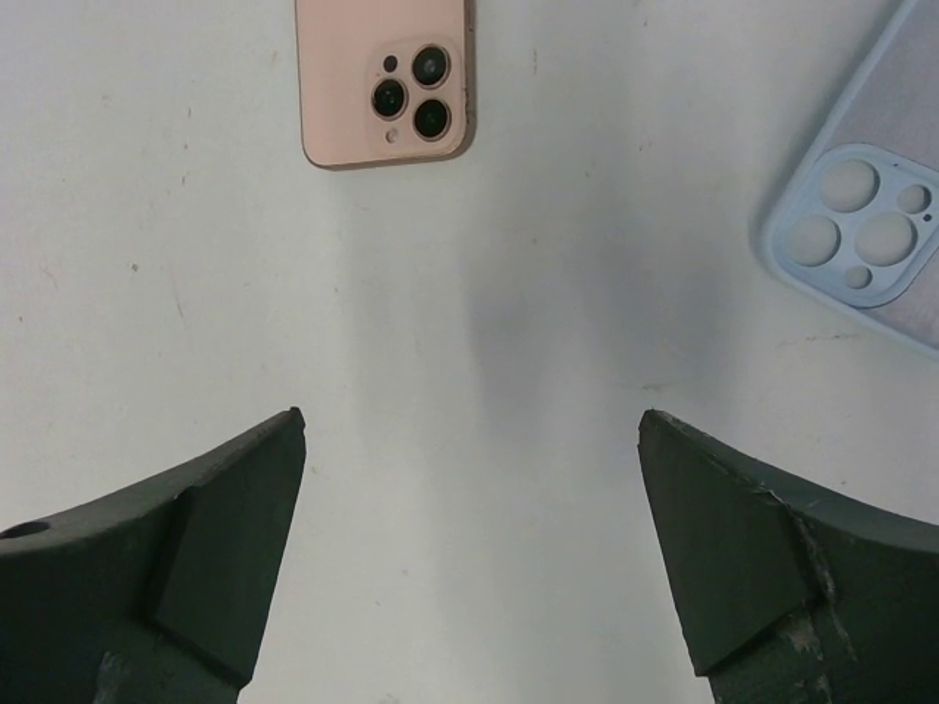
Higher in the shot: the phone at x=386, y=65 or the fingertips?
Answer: the phone at x=386, y=65
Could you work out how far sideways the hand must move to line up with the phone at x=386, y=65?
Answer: left by 3.3 cm
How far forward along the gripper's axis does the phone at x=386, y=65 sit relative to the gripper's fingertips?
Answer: about 14.3 cm
